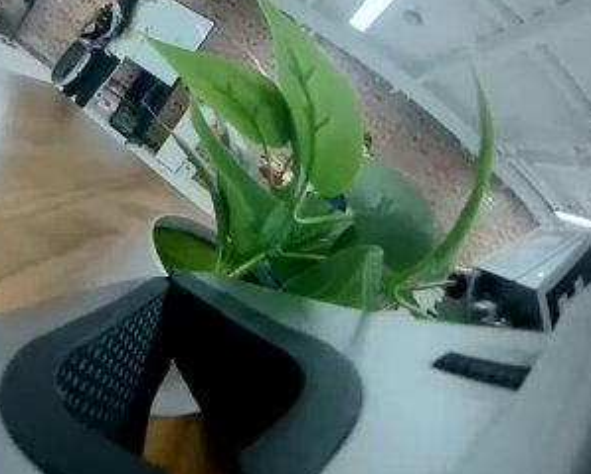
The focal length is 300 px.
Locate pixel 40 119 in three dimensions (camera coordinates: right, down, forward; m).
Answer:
(-0.320, -0.136, 0.266)

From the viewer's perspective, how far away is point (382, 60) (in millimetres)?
3479

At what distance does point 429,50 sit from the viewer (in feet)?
10.16

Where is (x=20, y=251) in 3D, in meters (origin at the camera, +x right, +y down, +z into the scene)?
(-0.161, 0.023, 0.136)

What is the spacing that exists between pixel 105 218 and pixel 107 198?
41 millimetres

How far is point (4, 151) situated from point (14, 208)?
0.280 ft

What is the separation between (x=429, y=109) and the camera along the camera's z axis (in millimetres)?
3844

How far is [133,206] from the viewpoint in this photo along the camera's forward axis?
1.005ft

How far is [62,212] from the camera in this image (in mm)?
194

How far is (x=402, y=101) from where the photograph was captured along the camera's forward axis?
371.2 cm

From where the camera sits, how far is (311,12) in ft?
10.12

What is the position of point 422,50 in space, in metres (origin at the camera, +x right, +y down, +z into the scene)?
(1.622, -1.959, 3.178)

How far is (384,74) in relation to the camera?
354.1 cm

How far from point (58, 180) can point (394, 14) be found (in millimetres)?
3624

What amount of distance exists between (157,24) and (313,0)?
192.6 centimetres

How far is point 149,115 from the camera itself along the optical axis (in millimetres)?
2748

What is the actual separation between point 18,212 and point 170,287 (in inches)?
6.15
